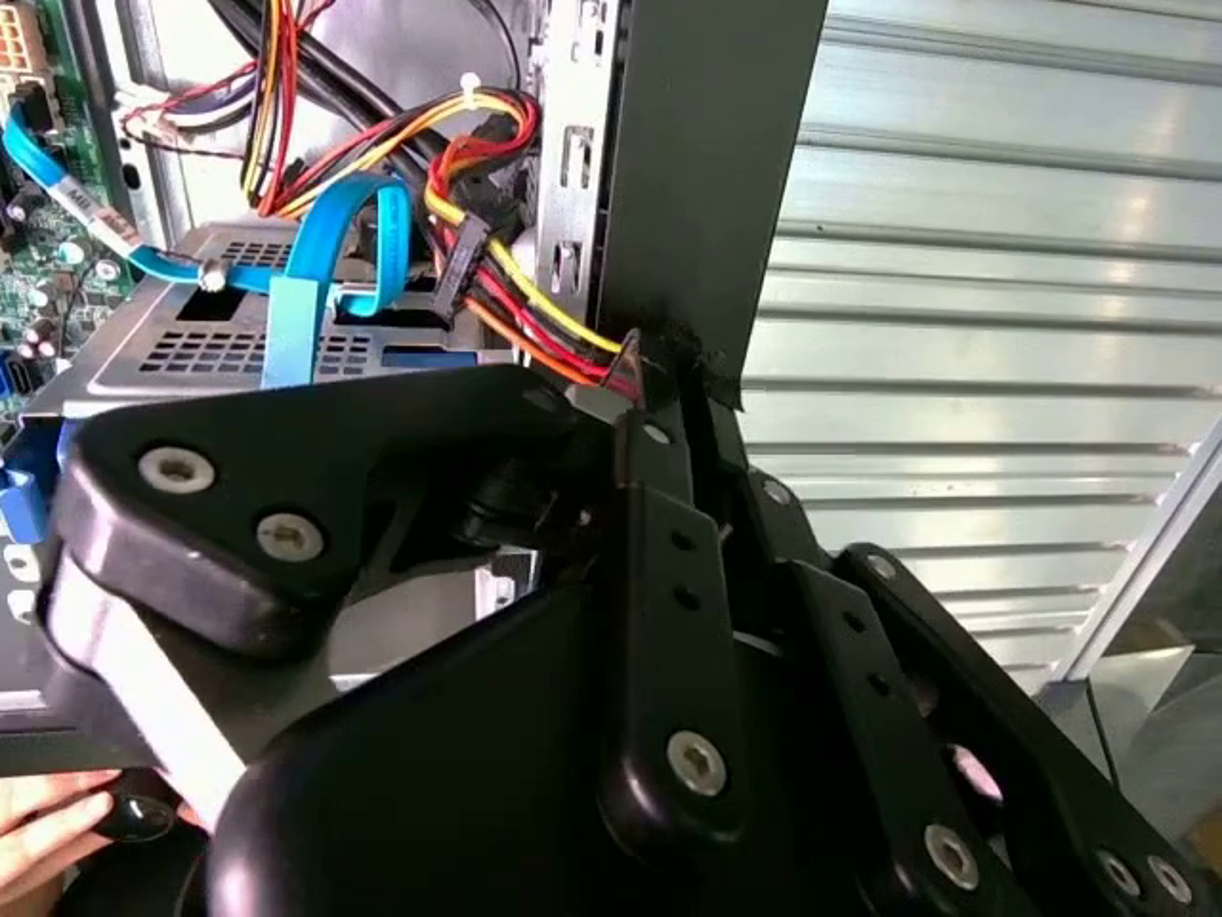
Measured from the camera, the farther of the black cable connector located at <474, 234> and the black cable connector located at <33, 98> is the black cable connector located at <33, 98>.
